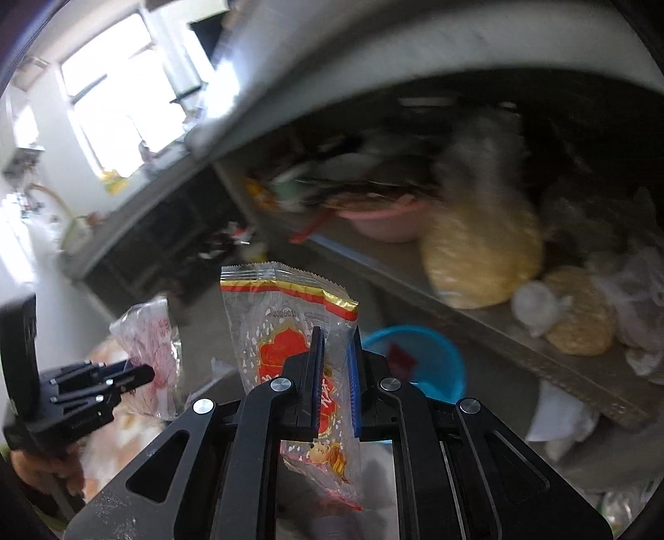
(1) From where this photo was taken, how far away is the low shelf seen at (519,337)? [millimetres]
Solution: ~248 millimetres
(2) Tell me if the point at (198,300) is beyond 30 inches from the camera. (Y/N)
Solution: Y
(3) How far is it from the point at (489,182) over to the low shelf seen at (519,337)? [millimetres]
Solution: ~200 millimetres
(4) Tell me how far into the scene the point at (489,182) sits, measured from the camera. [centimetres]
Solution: ~27.3 centimetres
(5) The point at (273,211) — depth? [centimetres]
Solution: ~91.0 centimetres
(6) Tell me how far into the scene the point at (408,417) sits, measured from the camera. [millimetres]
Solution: ~62 millimetres
